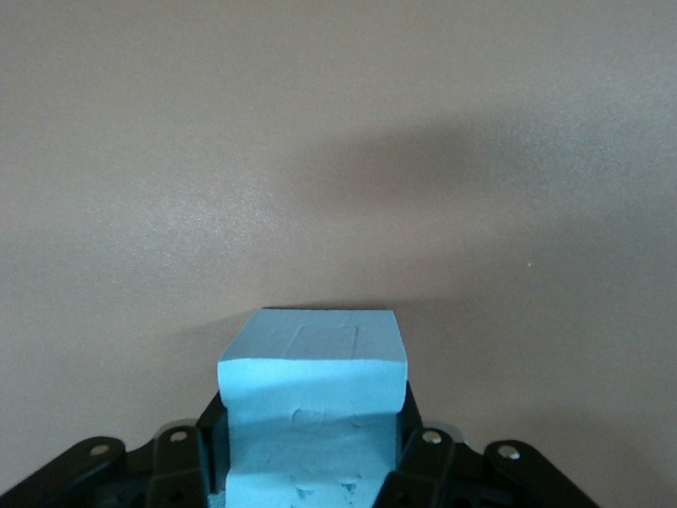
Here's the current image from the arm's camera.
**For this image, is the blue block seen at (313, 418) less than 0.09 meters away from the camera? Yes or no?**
no

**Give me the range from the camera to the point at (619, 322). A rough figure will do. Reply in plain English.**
Maybe 0.18 meters.

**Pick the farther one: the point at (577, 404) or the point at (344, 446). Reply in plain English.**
Looks like the point at (577, 404).

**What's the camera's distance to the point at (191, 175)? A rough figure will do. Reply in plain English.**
It's 0.18 meters away.

